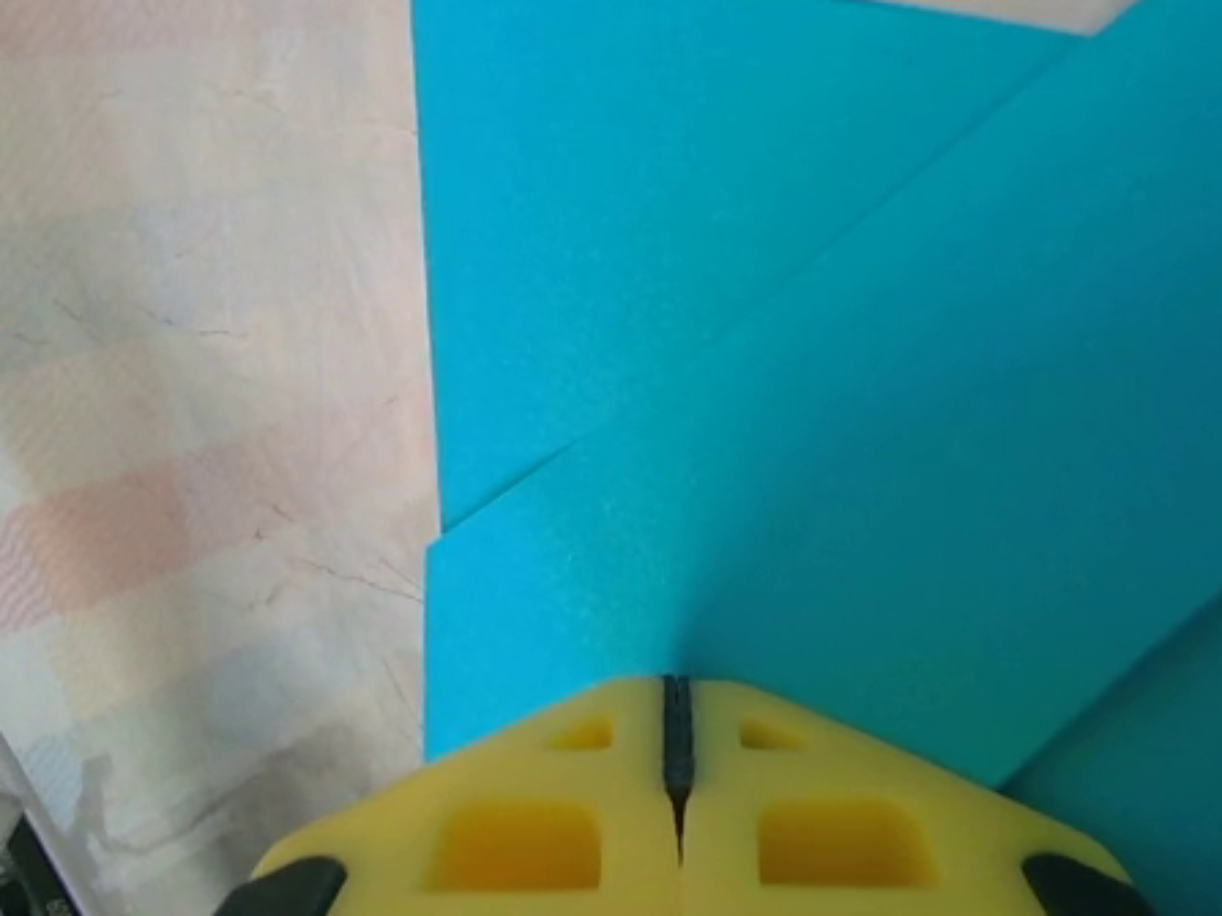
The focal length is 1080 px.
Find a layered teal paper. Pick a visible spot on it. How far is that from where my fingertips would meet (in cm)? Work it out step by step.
Where the fingertips would meet: pixel (682, 739), depth ≈ 9.3 cm
Layered teal paper: pixel (1015, 427), depth ≈ 6.4 cm
Forward = object depth - fingertip depth = 6.4 - 9.3 = -2.9 cm
Right of the fingertips ≈ 2.0 cm
Down from the fingertips ≈ -2.9 cm
Straight-line distance = √(forward² + right² + down²) = √((-2.9)² + 2.0² + (-2.9)²) = 4.6 cm
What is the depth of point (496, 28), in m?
0.09
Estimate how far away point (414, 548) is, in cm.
12.6
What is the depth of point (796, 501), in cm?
7.7
